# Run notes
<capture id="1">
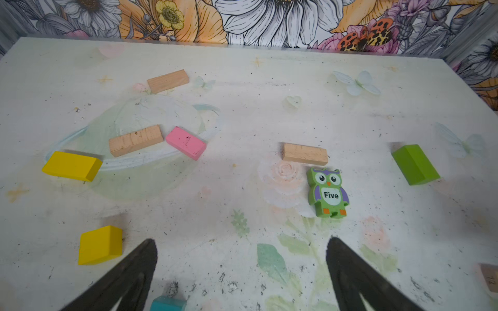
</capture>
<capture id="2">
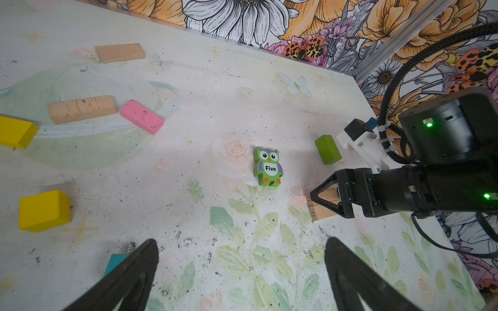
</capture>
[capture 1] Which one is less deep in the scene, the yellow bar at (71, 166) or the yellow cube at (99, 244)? the yellow cube
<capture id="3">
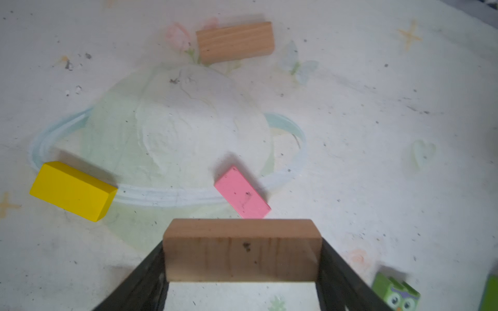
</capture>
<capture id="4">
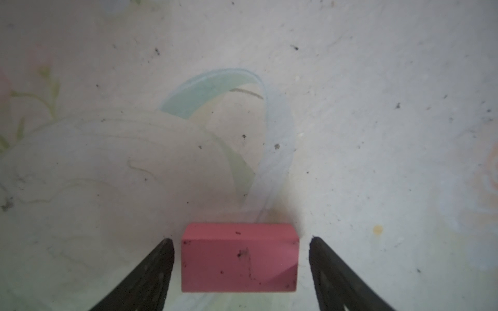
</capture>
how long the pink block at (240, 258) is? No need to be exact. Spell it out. six centimetres
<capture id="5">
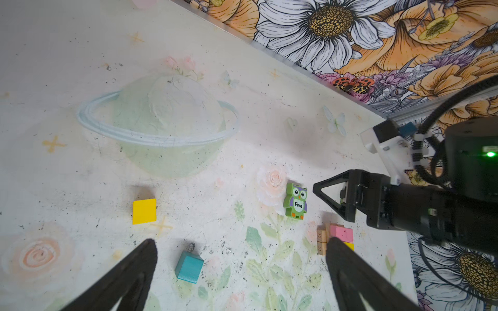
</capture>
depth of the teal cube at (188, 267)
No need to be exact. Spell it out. twenty-six centimetres
